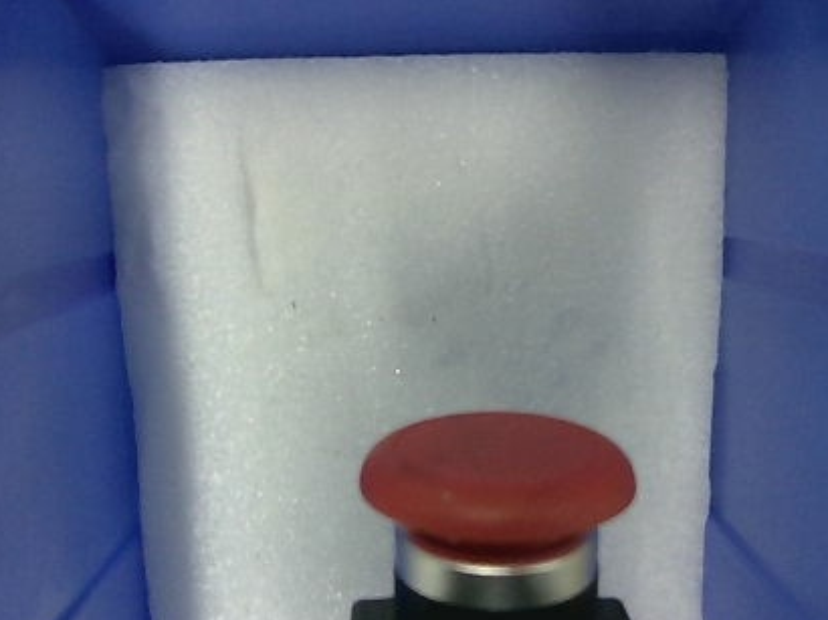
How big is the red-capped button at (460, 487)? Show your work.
Real size ≈ 4.1 cm
Edges: (362, 487), (635, 487)
Apparent size = 635 − 362 = 273 px
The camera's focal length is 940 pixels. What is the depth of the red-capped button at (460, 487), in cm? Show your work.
Distance from the camera = focal length × real size ÷ apparent size = 940 × 4.1 ÷ 273 = 14.1 cm
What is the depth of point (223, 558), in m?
0.29
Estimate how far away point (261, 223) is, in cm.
27.0
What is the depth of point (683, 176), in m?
0.27
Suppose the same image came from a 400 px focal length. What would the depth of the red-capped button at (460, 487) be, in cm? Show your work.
Distance from the camera = focal length × real size ÷ apparent size = 400 × 4.1 ÷ 273 = 6.0 cm
